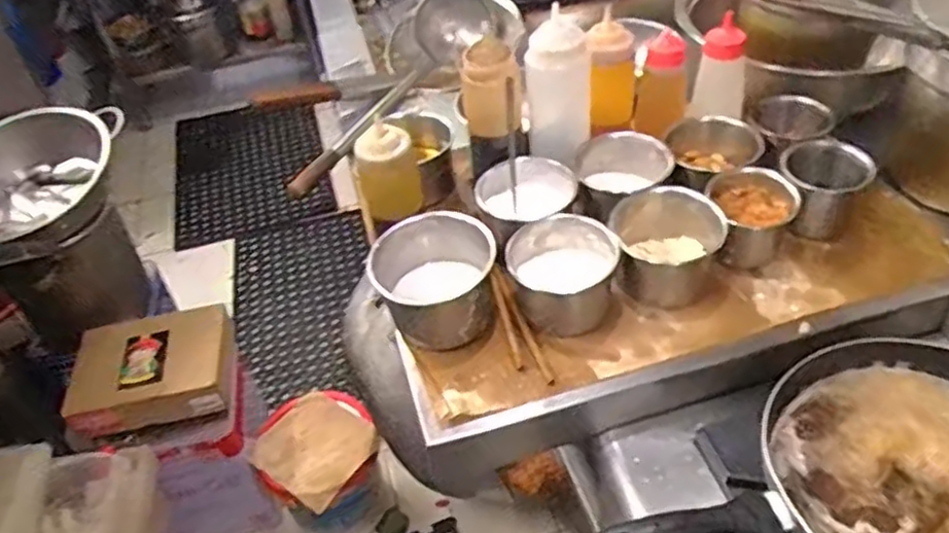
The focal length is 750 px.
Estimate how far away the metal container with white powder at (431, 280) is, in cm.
85.9
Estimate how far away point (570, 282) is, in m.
0.801
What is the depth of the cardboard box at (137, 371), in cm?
138.1
